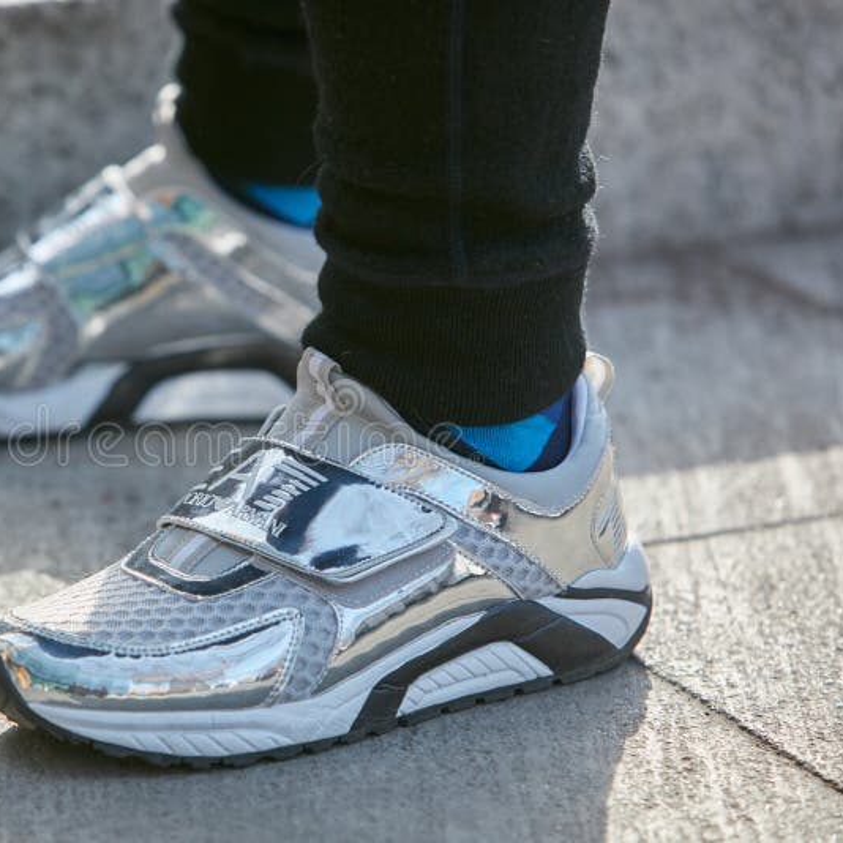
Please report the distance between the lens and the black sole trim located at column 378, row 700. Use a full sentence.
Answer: From the viewpoint of this photo, the black sole trim located at column 378, row 700 is 87 centimeters away.
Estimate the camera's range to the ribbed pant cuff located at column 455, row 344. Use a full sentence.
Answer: Looking through the camera, the ribbed pant cuff located at column 455, row 344 is about 87 centimeters away.
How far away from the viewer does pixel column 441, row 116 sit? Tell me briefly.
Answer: The depth of pixel column 441, row 116 is 83 centimeters.
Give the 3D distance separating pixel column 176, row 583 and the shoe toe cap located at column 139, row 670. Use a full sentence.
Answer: The distance from pixel column 176, row 583 to the shoe toe cap located at column 139, row 670 is 4 centimeters.
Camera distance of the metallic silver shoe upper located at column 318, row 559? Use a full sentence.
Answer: The metallic silver shoe upper located at column 318, row 559 has a depth from the camera of 86 centimeters.
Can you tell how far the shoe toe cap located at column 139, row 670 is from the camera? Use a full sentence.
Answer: The z-distance from the camera to the shoe toe cap located at column 139, row 670 is 84 centimeters.
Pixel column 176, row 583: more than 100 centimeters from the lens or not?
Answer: no
